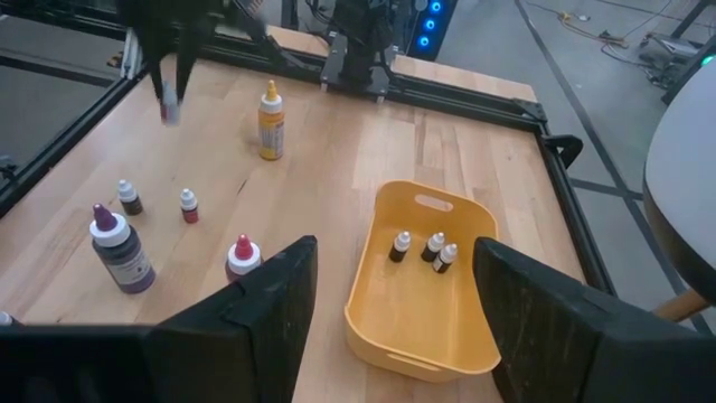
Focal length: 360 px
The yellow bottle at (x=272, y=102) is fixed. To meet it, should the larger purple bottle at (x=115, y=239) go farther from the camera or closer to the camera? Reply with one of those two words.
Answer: farther
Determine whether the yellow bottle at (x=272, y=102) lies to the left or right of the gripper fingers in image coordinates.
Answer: left
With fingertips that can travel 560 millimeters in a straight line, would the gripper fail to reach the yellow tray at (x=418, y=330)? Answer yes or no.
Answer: no
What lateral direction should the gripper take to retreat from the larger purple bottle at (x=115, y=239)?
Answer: right
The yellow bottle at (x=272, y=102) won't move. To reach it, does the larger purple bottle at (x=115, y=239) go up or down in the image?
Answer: up
